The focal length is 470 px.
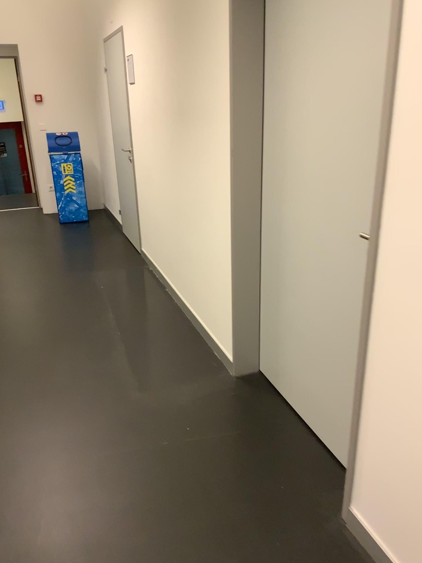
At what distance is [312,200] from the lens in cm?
186

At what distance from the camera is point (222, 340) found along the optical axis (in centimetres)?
271

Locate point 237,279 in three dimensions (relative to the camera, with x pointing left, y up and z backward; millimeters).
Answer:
(-143, -21, -2445)

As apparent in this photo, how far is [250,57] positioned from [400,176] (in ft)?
3.84

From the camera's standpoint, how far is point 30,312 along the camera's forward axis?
3.44 meters

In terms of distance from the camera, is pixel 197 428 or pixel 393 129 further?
pixel 197 428

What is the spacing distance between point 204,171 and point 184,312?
3.97 feet

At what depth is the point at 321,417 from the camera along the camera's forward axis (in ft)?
6.72

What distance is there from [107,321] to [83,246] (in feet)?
6.34

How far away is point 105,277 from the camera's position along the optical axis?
412 cm

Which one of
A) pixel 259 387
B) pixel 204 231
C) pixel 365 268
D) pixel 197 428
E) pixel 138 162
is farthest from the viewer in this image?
pixel 138 162

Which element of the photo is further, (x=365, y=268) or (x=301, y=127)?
(x=301, y=127)

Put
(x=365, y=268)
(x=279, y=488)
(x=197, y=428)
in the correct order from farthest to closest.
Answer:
(x=197, y=428), (x=279, y=488), (x=365, y=268)

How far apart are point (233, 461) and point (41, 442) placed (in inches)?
34.3

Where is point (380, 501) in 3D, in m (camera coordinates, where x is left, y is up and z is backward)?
(-0.54, -0.72, -1.48)

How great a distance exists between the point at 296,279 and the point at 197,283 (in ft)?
3.35

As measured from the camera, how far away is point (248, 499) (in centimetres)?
180

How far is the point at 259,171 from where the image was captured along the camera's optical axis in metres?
2.23

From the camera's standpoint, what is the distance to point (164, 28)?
3008 millimetres

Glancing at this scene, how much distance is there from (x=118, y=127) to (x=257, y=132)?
9.74 ft

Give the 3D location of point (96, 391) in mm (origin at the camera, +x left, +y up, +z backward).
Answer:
(603, -618, -2484)

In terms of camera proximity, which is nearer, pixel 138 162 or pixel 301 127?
pixel 301 127

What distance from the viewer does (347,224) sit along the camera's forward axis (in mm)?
1668
